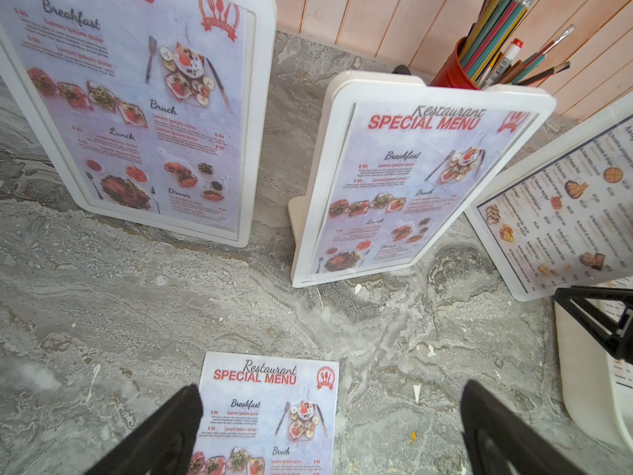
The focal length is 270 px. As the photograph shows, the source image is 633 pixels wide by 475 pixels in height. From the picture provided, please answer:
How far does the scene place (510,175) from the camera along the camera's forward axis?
0.350 meters

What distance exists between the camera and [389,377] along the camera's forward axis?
29.8 cm

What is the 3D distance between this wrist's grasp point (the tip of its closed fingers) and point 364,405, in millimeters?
227

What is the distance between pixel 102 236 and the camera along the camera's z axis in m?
0.277

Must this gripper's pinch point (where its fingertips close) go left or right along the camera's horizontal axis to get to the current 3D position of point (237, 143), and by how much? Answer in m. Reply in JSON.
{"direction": "left", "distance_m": 0.063}

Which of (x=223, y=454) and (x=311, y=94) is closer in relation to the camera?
(x=223, y=454)

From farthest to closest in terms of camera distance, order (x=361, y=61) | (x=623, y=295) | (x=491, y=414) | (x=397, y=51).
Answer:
(x=397, y=51) → (x=361, y=61) → (x=623, y=295) → (x=491, y=414)

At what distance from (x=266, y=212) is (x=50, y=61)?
0.196 m

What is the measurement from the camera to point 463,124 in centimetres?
17.0

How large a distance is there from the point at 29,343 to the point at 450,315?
43.5cm

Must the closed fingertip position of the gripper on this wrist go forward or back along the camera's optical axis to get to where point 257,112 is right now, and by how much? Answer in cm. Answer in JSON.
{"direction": "forward", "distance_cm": 8.7}

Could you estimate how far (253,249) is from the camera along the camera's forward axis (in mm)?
307

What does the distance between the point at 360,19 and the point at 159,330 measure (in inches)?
19.66

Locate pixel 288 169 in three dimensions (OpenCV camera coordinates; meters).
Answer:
(-0.036, -0.082, 0.349)

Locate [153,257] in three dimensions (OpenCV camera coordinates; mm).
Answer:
(-166, 20, 282)

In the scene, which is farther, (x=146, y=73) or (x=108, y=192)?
(x=108, y=192)

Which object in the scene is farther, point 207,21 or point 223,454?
point 223,454

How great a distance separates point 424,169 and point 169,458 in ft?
0.663

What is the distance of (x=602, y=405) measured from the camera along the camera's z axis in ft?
0.935

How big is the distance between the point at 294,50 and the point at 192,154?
292 millimetres

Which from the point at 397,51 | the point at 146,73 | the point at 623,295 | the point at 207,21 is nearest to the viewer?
the point at 207,21

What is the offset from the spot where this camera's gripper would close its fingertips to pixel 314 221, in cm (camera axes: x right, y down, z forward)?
(-0.6, -6.3, 11.6)

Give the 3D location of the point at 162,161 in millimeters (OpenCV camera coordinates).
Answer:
(-123, -57, 222)

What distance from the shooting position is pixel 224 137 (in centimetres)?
19.9

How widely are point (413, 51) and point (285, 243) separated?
40.9cm

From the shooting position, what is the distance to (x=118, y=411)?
237mm

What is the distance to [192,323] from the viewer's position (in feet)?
0.890
